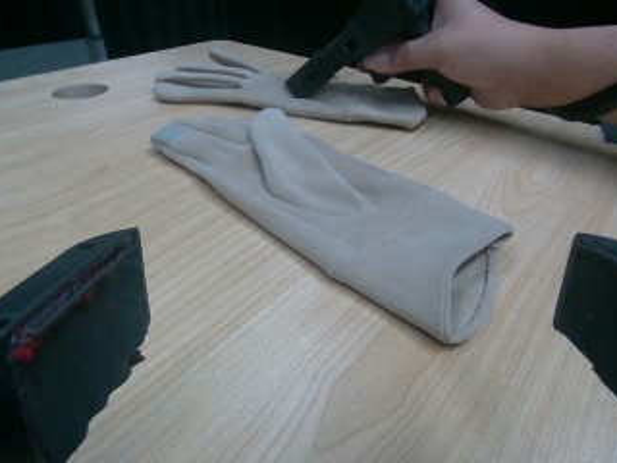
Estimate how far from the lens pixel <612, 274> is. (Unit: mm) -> 76 mm
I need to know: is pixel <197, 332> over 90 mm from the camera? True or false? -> true
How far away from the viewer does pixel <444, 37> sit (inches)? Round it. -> 12 in
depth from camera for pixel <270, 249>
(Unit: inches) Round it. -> 8 in
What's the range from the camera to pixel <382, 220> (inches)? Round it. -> 9 in
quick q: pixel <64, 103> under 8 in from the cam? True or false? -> false
